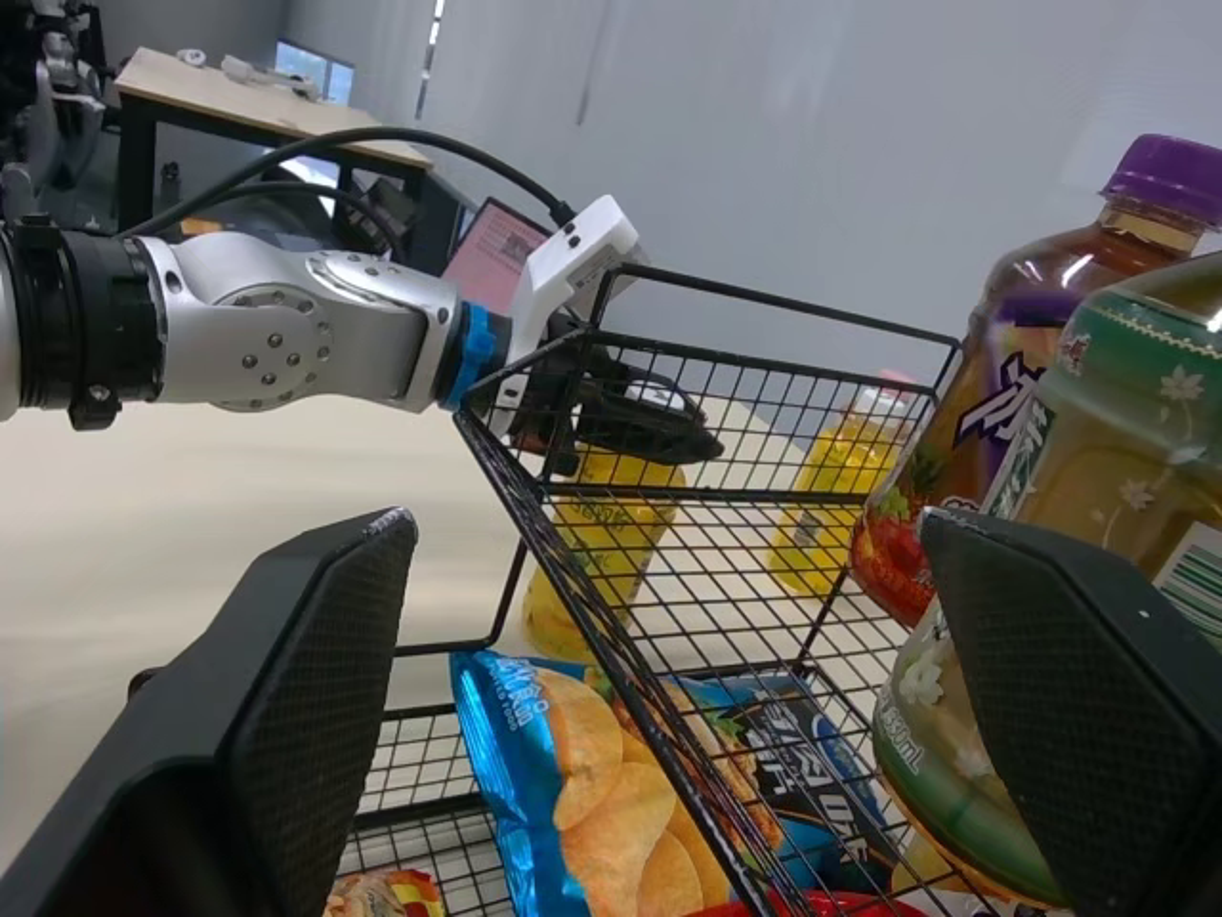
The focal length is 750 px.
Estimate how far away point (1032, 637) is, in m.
0.078
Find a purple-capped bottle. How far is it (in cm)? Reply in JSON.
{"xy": [1165, 190], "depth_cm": 18.6}
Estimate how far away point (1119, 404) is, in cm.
12.5
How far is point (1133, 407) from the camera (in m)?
0.123
